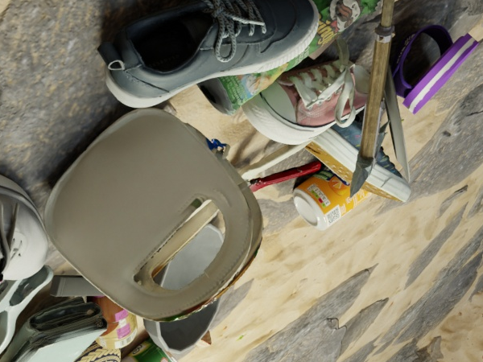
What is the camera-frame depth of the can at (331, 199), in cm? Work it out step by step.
Edge pixels: (293, 201), (368, 193)
True span parallel to the image plane: about 11.9 cm
Span in the image = sqrt((368 - 293)^2 + (201 - 193)^2) = 75 px
Focal length: about 740 px
Depth = focal length * true span / span in the image = 740 * 11.9 / 75 = 117.4 cm
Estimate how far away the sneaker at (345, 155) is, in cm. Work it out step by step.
Edge pixels: (352, 122), (406, 201)
True span parallel to the image plane: about 13.7 cm
Span in the image = sqrt((406 - 352)^2 + (201 - 122)^2) = 96 px
Depth = focal length * true span / span in the image = 740 * 13.7 / 96 = 105.6 cm
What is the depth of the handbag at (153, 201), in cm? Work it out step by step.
Edge pixels: (86, 148), (226, 288)
True span parallel to the image plane: about 20.4 cm
Span in the image = sqrt((226 - 86)^2 + (288 - 148)^2) = 198 px
Depth = focal length * true span / span in the image = 740 * 20.4 / 198 = 76.2 cm
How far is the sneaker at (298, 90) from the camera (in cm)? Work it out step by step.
Edge pixels: (260, 133), (364, 67)
True span parallel to the image plane: about 15.0 cm
Span in the image = sqrt((364 - 260)^2 + (133 - 67)^2) = 123 px
Depth = focal length * true span / span in the image = 740 * 15.0 / 123 = 90.2 cm
